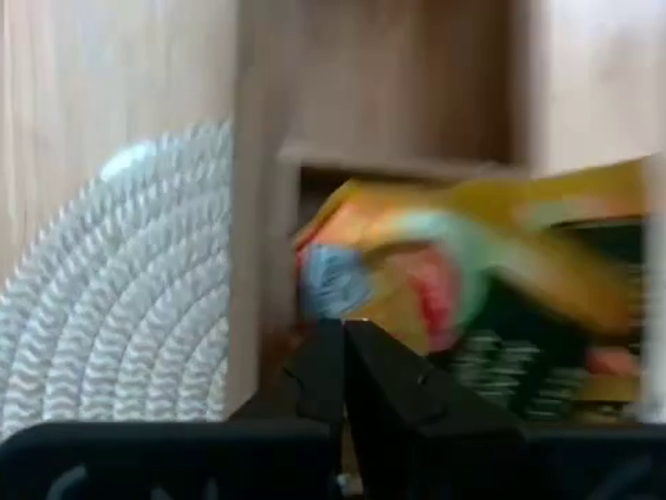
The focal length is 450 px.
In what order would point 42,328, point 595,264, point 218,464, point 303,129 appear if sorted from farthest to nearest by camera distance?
point 303,129 > point 42,328 > point 595,264 > point 218,464

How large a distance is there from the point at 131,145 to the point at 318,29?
7.6cm

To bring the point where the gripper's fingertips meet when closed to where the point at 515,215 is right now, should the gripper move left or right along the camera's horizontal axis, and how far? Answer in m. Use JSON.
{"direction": "right", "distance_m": 0.040}

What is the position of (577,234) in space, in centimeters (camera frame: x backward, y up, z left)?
(-10.3, 0.4, -5.4)

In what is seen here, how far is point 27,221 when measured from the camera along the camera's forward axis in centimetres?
12.7

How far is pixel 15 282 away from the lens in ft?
0.41

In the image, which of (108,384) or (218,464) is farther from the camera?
(108,384)

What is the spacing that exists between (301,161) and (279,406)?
0.322 feet

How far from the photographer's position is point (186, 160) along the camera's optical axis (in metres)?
0.14

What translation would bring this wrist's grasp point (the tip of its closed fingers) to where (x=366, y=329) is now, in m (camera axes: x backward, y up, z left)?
(0.015, 0.003, -0.004)

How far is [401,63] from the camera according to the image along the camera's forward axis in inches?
6.57

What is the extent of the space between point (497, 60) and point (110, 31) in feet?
0.48

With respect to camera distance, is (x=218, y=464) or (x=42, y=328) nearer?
(x=218, y=464)

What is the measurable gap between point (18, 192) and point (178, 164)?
0.05 m

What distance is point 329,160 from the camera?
14.9 centimetres

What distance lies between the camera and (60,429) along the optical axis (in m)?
0.03

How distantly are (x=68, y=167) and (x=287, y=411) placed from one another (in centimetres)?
11.4

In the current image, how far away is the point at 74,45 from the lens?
5.27 inches

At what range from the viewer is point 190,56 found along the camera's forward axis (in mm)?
147

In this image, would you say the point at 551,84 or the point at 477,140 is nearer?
the point at 477,140

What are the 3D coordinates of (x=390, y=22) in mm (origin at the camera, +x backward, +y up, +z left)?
(-167, 84, -21)

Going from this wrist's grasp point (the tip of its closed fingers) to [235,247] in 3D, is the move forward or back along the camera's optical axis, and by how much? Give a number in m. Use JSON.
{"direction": "forward", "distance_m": 0.034}

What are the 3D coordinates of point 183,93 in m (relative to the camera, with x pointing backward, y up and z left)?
(-0.146, 0.052, 0.050)

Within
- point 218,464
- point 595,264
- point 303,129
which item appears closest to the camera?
point 218,464

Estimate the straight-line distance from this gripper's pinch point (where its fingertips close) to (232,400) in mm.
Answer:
55

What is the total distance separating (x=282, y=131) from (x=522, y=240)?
83 millimetres

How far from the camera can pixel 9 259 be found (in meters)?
0.12
